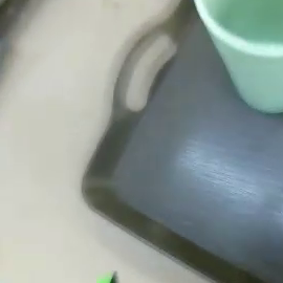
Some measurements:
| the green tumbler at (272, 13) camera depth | 27.9 cm |
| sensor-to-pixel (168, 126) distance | 36.7 cm |
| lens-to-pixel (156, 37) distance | 39.3 cm |
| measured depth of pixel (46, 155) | 41.4 cm |
